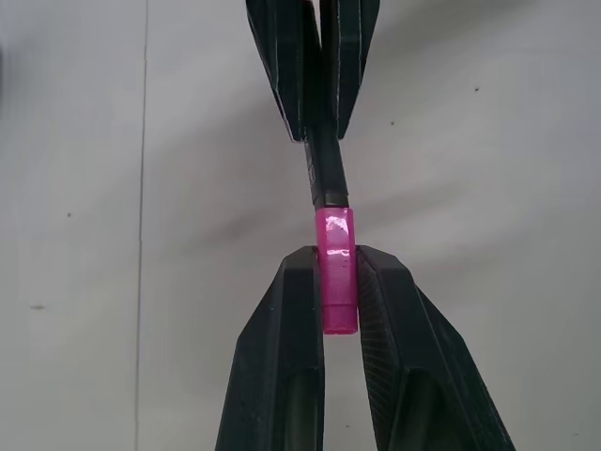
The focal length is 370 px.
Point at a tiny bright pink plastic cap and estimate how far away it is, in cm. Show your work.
Position in the image: (337, 271)
Endpoints: (333, 207), (340, 334)
Span in pixels = √((340 - 333)² + (334 - 207)²) = 127 px
True span ≈ 3.2 cm
Distance = focal length · true span / span in pixels = 370 · 3.2 / 127 = 9.3 cm
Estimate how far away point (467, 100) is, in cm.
18.4
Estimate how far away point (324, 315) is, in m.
0.091
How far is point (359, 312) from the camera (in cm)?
9.2
